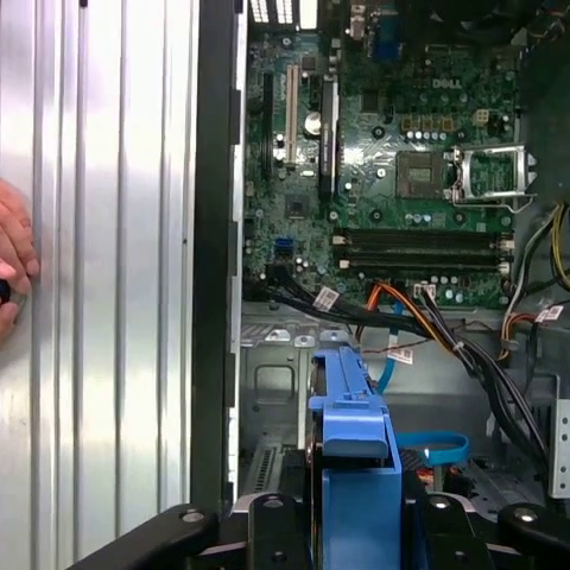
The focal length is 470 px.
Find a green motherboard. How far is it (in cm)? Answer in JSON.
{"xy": [387, 222], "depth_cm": 42.7}
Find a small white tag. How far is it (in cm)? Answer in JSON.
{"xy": [327, 297], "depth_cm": 35.5}
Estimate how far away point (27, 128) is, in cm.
44.0
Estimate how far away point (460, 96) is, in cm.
42.4
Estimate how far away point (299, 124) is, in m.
0.418
